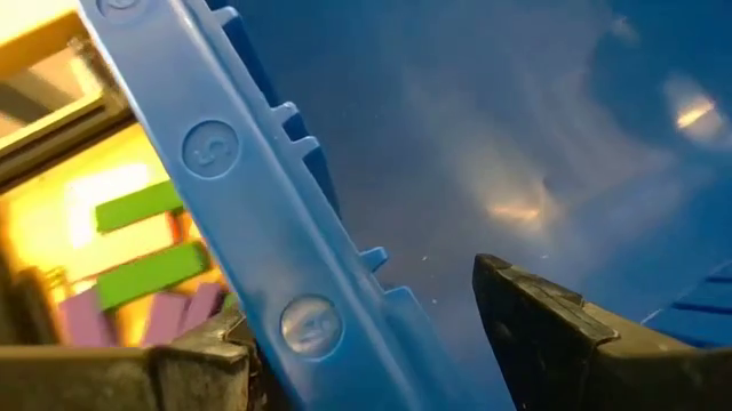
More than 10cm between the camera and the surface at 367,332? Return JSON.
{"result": false}
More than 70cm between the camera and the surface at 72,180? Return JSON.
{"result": false}
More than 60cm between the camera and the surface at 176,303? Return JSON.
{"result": false}
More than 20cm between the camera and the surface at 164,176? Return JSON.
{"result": true}
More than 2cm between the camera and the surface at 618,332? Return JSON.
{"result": true}
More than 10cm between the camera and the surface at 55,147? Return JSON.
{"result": true}
